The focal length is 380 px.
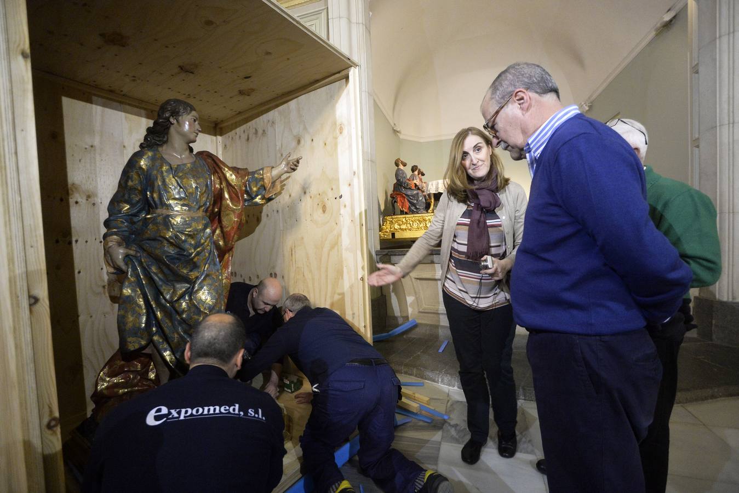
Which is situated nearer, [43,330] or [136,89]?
[43,330]

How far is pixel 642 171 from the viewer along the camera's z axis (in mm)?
1023

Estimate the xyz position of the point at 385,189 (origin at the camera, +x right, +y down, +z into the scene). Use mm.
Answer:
(375, -1337, 8906)

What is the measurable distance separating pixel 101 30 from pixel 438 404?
3.25m

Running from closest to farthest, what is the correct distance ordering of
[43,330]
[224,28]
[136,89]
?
[43,330], [224,28], [136,89]

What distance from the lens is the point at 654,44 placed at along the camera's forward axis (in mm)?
5879

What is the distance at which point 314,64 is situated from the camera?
2.35 meters

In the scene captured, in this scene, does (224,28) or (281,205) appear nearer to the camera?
(224,28)

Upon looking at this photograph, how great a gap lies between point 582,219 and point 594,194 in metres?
0.08

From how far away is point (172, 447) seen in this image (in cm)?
106

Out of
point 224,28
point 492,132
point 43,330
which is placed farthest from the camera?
point 224,28

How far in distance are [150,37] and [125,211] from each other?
0.91 metres

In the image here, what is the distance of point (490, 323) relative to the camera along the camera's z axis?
6.91ft

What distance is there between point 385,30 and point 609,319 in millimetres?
8224

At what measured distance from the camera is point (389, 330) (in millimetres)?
4883

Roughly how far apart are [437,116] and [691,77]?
735 cm

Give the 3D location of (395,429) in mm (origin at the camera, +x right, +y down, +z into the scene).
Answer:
(187, 1298, 2684)

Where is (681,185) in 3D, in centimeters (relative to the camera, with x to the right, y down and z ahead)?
(117, -23, 141)

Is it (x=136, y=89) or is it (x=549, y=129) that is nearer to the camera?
(x=549, y=129)

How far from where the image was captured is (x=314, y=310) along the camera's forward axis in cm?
233

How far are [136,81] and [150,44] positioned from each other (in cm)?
47

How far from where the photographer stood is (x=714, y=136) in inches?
149

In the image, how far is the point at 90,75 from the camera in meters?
2.27
